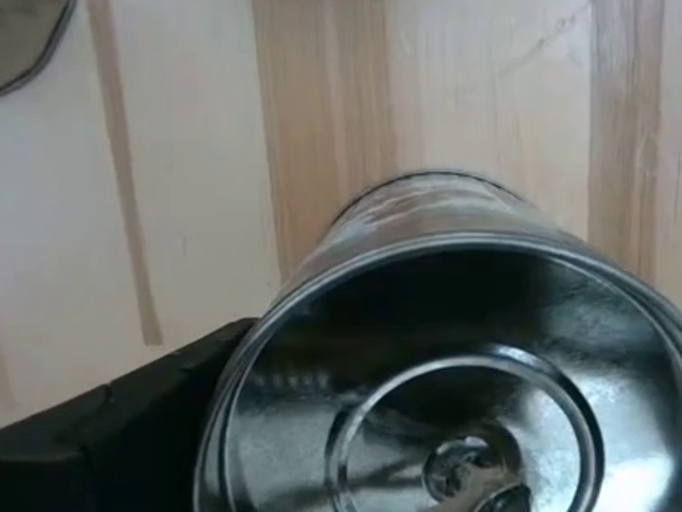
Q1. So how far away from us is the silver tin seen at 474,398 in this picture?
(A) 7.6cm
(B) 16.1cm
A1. A

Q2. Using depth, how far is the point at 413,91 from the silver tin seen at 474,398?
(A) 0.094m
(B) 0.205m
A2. A

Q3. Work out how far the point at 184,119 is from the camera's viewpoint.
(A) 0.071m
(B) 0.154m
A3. B

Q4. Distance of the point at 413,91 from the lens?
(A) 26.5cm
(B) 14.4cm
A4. B

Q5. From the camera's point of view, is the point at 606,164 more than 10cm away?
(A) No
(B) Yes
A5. B

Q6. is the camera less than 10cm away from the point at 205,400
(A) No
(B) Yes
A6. B

